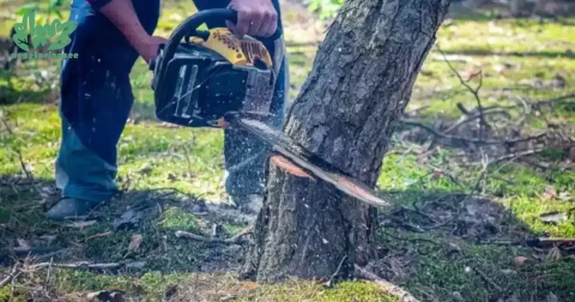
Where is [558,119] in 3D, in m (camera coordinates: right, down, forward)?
(1.72, -0.20, 8.95)

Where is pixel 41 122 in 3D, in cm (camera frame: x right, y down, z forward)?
(-150, -18, 861)

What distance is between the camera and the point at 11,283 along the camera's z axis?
4507 millimetres

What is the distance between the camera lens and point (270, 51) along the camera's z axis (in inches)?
243

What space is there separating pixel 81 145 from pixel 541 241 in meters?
2.16

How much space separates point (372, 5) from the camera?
436 cm

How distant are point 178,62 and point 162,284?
3.36ft

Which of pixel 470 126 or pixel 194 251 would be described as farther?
pixel 470 126

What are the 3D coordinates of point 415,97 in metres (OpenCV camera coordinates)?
(0.92, -0.38, 10.11)

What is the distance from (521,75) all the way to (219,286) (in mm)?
7015

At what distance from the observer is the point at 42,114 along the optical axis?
29.1 ft

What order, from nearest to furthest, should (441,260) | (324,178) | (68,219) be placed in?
1. (324,178)
2. (441,260)
3. (68,219)

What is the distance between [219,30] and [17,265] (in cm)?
132

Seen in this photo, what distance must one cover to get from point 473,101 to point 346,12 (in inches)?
214

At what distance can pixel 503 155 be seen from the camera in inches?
308

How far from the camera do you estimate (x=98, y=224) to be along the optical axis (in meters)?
5.82

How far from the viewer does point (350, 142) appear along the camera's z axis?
438 cm

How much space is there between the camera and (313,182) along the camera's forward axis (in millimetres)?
4334

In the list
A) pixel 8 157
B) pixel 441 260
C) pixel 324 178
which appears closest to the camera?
pixel 324 178

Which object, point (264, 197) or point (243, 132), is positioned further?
point (243, 132)

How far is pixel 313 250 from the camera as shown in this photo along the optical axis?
4.40m

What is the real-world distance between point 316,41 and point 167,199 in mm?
6860

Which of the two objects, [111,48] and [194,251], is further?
[111,48]
